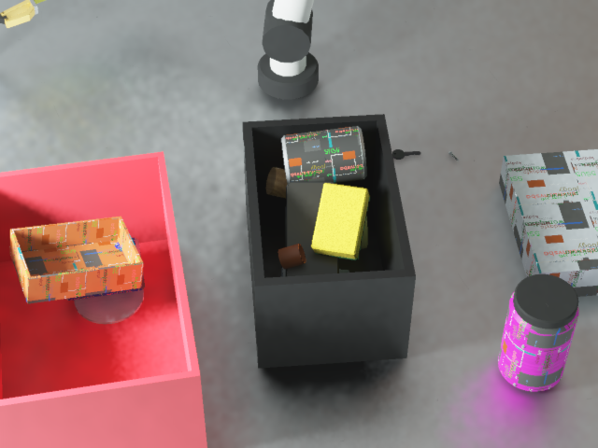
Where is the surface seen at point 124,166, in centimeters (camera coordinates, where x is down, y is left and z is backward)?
(-7.8, 23.7, -167.1)

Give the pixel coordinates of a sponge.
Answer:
[340, 221]

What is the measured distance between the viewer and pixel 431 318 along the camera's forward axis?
1.70 meters

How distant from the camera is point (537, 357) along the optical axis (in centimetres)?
155.2

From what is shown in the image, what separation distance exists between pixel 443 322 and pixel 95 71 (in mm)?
755

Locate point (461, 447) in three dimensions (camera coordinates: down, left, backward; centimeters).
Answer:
(28.3, -20.5, -155.6)

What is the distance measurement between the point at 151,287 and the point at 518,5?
0.88 metres

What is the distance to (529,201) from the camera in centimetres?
176.7

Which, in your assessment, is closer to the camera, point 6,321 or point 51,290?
point 51,290

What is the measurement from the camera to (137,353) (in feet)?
5.42

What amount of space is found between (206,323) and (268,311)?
0.547 ft

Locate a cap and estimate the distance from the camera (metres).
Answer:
[291, 256], 1.610 metres

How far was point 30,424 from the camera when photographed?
4.692 ft

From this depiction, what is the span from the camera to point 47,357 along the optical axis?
1647 mm

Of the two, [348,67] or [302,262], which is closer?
[302,262]

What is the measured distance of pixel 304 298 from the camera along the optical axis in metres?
1.54

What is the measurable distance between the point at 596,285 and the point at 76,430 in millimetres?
739

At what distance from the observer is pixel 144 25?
2136mm

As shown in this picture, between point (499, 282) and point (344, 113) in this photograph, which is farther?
point (344, 113)
